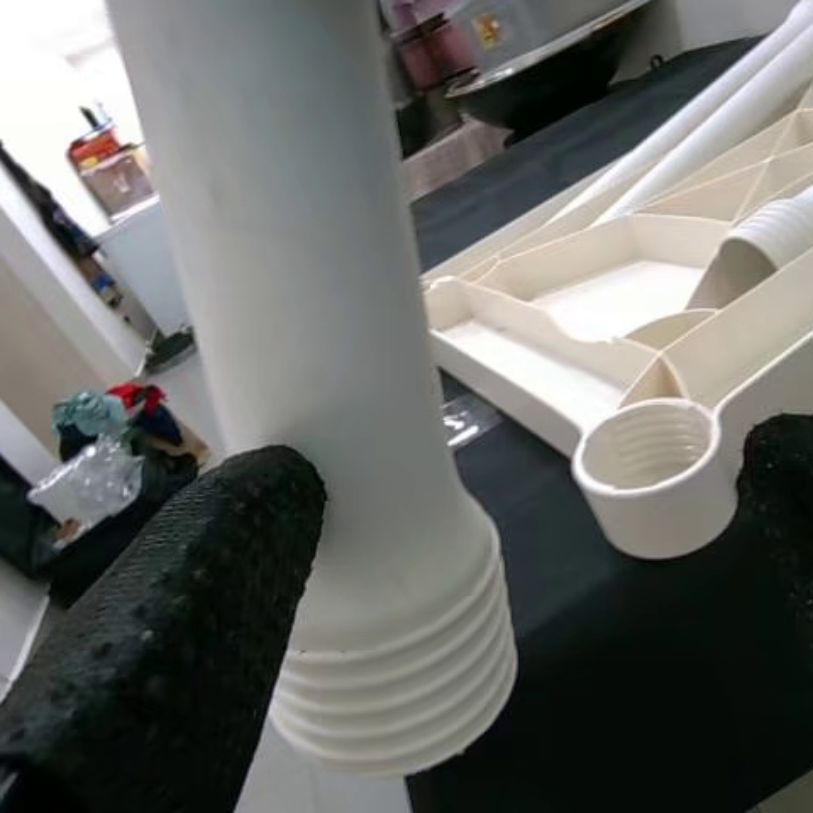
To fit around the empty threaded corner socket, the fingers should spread 5 centimetres.
